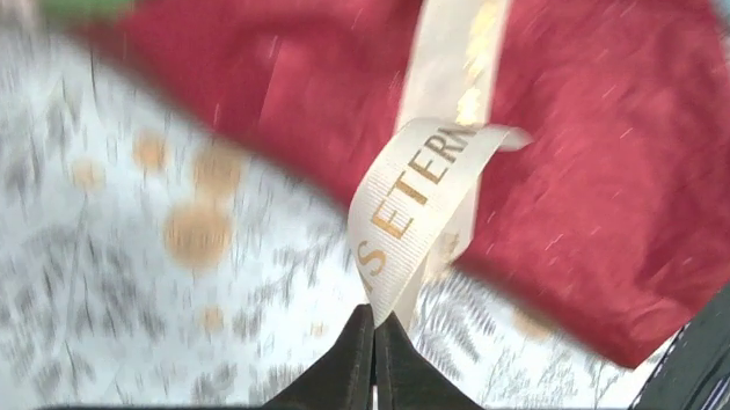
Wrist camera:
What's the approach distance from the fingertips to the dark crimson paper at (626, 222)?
Around 5.1 in forward.
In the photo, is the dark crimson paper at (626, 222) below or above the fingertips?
In the photo, the dark crimson paper at (626, 222) is above the fingertips.
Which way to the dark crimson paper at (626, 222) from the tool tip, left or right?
For the dark crimson paper at (626, 222), it's right.
